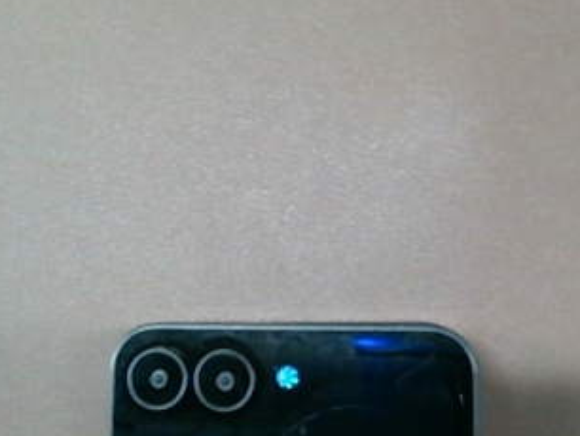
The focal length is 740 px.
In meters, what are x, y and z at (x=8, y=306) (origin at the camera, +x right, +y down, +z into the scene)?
(-0.064, 0.020, 0.173)

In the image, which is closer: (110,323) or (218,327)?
(218,327)

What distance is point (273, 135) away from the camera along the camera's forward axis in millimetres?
166

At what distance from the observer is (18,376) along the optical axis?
0.171 metres

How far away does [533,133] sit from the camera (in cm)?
15.5

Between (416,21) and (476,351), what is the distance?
0.242ft

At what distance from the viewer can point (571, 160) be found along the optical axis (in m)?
0.153

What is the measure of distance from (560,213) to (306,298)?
5.8 centimetres

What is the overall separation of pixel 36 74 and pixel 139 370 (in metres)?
0.078

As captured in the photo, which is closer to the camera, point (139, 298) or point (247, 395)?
point (247, 395)

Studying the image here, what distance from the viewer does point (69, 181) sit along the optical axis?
0.571 feet

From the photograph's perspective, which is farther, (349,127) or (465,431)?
(349,127)

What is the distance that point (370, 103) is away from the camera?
16.3 cm

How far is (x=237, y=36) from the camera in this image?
17.1 cm

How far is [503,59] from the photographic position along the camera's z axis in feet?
0.520

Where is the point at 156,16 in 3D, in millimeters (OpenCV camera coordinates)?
(-31, -47, 175)

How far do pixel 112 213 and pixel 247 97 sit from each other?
0.133 ft

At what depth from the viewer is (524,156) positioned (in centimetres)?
15.5

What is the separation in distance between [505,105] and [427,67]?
1.9cm

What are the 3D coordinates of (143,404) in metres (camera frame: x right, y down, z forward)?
(-0.029, 0.037, 0.145)

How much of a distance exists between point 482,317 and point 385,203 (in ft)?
0.105
